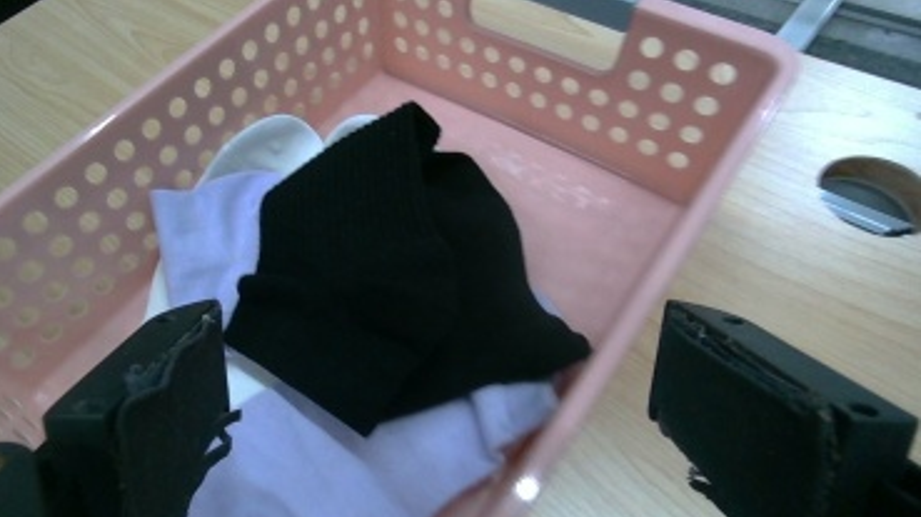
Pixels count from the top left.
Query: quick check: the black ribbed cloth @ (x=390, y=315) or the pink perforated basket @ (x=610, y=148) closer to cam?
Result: black ribbed cloth
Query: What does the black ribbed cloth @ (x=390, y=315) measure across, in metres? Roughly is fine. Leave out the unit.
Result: 0.12
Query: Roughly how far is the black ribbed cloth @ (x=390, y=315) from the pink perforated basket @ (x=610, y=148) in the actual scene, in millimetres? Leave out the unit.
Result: 156
